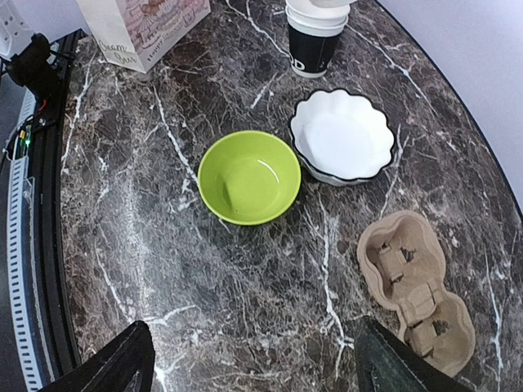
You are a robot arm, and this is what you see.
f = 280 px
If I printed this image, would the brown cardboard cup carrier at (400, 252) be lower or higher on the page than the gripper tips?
In the image, the brown cardboard cup carrier at (400, 252) appears higher than the gripper tips.
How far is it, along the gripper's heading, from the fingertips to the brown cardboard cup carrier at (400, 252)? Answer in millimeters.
It's 191 mm.
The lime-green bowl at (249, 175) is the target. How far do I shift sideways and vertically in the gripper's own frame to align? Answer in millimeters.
The sideways and vertical offset from the gripper's axis to the lime-green bowl at (249, 175) is 7 mm left and 38 mm down.
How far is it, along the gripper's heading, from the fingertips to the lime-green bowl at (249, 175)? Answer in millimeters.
It's 263 mm.
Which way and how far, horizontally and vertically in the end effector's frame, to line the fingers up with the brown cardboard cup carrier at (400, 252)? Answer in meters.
It's 0.182 m right and 0.111 m down in the gripper's frame.
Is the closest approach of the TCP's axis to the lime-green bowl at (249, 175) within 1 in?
no
